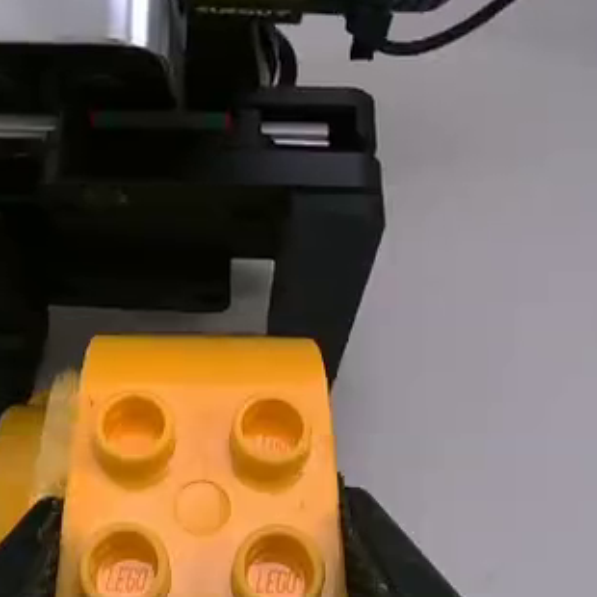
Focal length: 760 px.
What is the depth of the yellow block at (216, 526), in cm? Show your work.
Real size ≈ 3.0 cm
Opposite edges: (62, 526), (337, 526)
Size in pixels = 337 - 62 = 275 px
Distance = focal length × real size / size in pixels = 760 × 3.0 / 275 = 8.3 cm
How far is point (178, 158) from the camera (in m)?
0.15
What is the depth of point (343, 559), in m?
0.08
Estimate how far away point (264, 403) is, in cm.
8.9
